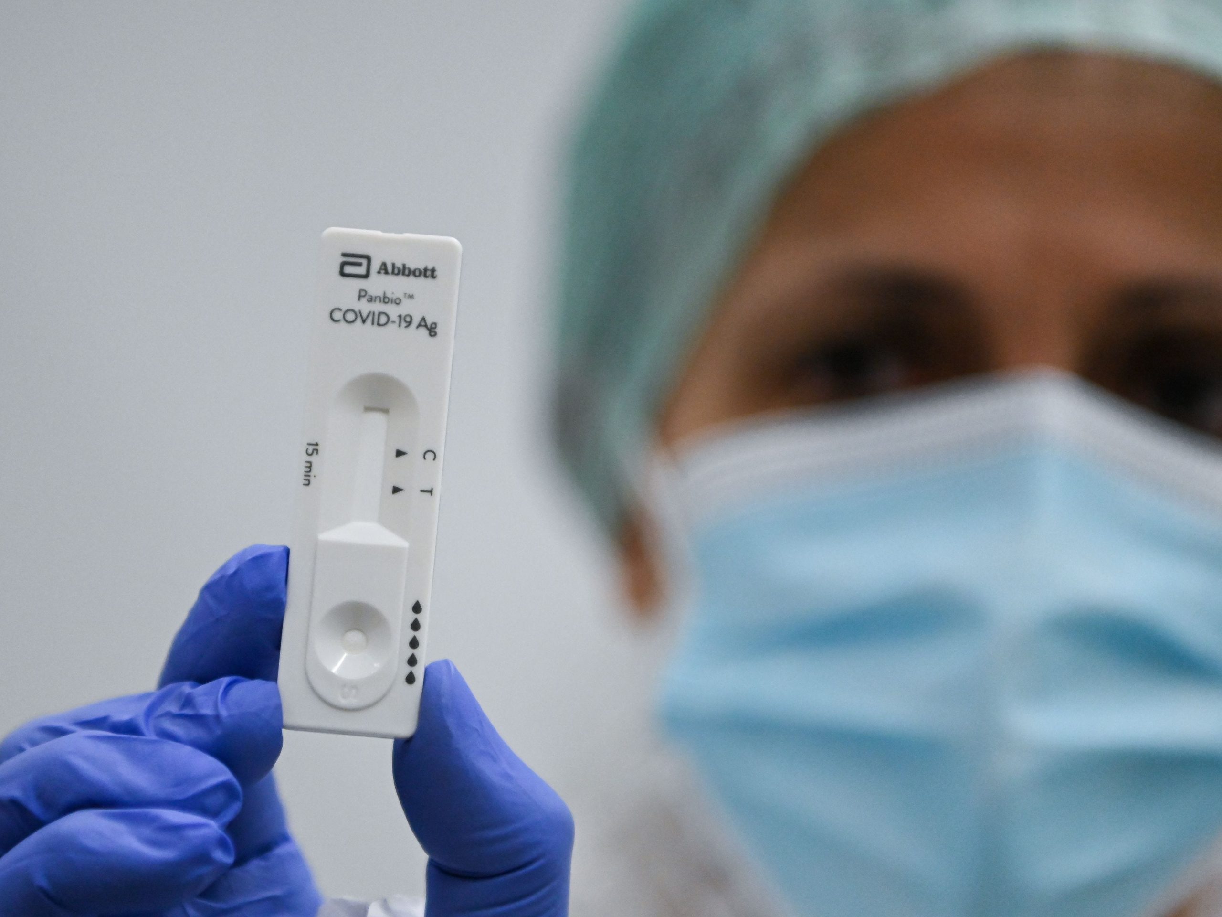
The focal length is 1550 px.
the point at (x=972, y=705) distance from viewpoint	0.242 metres
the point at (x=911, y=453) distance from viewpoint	0.265 metres
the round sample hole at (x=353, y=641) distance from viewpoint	0.218 metres
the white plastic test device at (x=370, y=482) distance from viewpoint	0.220 metres
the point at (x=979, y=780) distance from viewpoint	0.238 metres
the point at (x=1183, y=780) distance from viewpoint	0.245 metres
